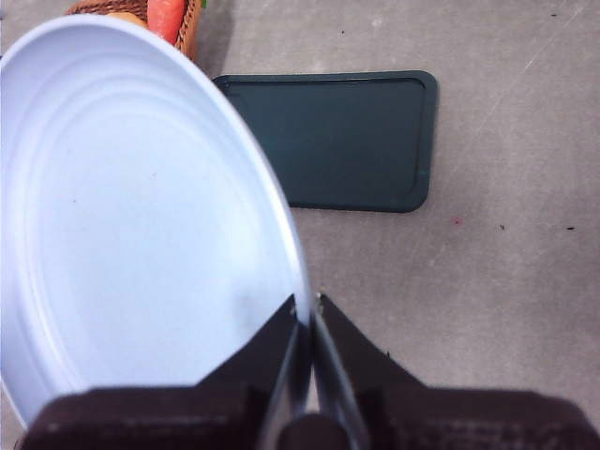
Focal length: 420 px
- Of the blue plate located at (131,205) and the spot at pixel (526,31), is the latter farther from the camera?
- yes
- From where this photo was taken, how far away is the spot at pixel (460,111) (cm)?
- About 41.8 cm.
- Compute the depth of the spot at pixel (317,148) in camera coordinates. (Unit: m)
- I'd estimate 0.433 m.
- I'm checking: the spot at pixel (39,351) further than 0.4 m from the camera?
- no
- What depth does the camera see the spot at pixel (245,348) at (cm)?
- Its depth is about 9.5 cm.
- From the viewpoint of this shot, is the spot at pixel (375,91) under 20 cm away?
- no
